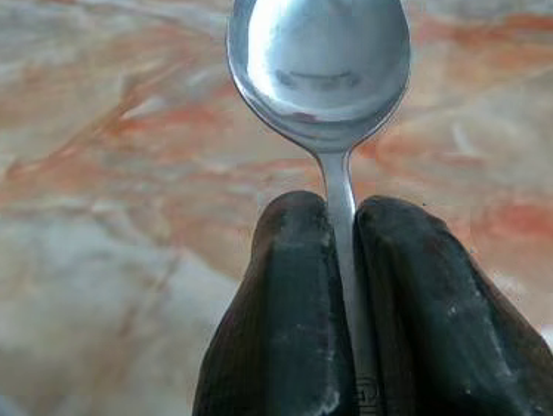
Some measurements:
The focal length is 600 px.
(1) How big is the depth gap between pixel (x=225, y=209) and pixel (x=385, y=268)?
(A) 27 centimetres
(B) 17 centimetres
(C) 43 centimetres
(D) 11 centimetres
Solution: B
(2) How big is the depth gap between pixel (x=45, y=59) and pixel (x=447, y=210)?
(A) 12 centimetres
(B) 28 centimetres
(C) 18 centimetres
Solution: A
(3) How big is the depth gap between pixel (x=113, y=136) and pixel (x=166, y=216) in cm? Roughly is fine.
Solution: 5 centimetres
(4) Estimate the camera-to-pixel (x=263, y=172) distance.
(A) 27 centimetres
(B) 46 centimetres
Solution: A
